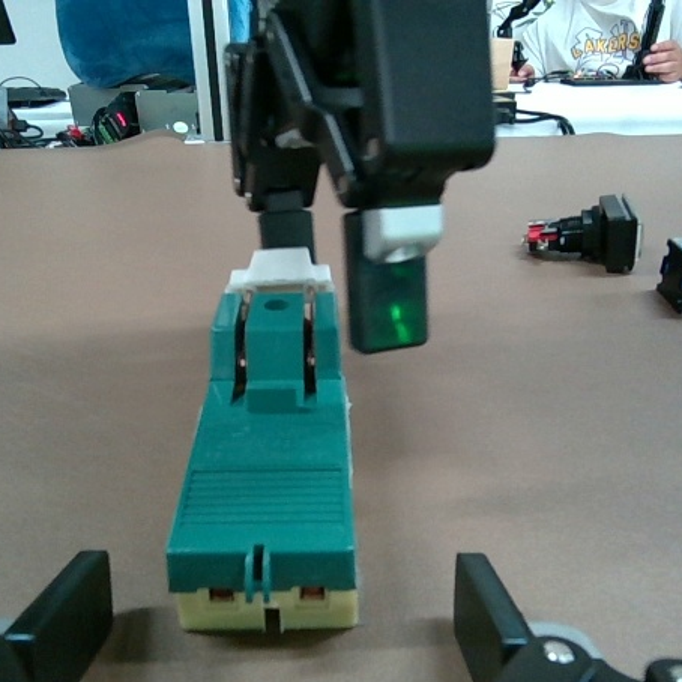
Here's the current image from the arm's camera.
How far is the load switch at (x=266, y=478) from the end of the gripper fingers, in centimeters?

Approximately 3.7 centimeters.

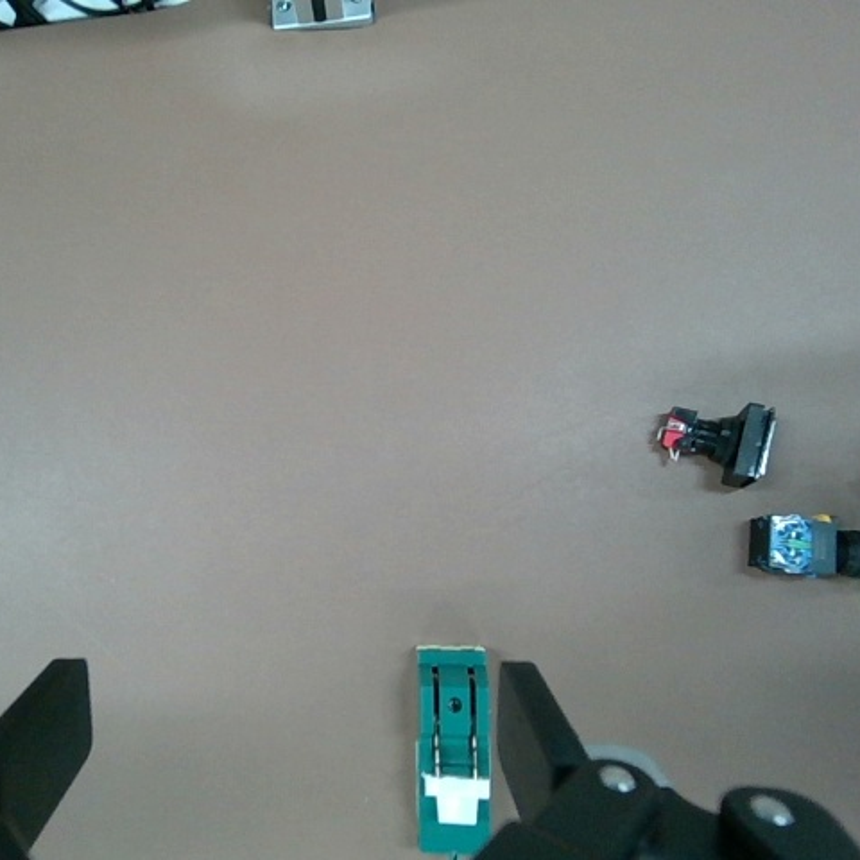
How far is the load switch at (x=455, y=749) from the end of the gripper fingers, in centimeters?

Approximately 29.4 centimeters.

